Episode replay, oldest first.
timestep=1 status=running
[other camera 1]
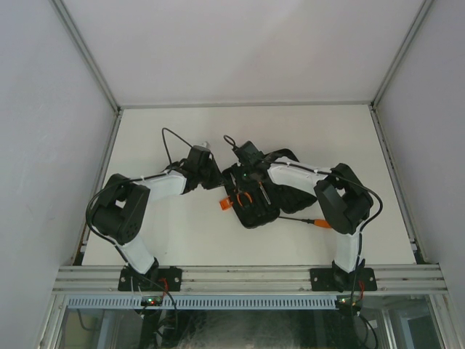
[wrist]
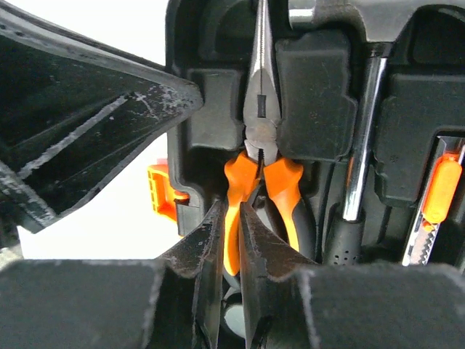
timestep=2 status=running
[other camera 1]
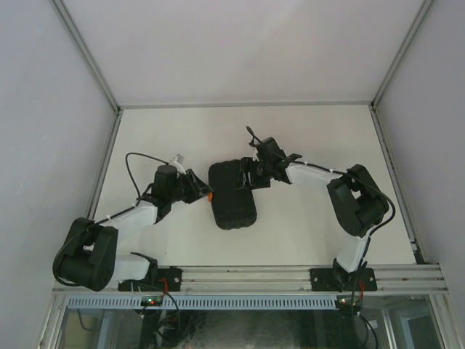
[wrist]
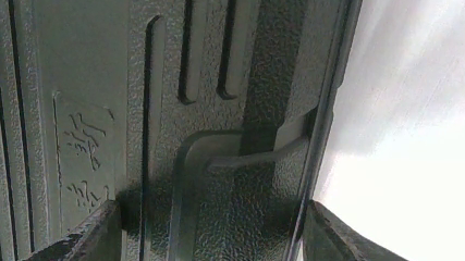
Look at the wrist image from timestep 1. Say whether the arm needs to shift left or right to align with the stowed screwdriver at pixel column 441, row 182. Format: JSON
{"estimate": "right"}

